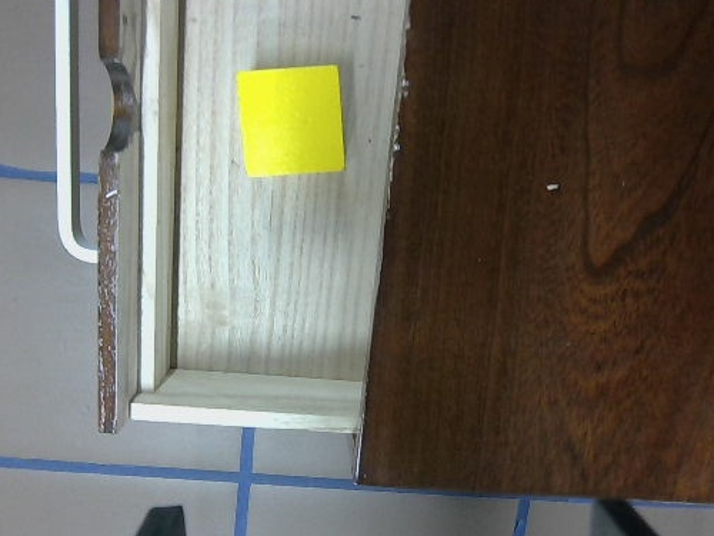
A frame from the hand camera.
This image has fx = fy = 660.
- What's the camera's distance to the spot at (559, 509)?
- 577mm.
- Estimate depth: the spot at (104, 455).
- 535mm.
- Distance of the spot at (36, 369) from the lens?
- 514mm.
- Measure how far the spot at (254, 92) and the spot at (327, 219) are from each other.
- 92mm.
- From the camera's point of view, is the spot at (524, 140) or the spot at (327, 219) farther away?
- The spot at (327, 219).
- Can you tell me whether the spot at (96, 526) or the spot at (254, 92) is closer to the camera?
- The spot at (254, 92).
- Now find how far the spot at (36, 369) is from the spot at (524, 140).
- 418mm.
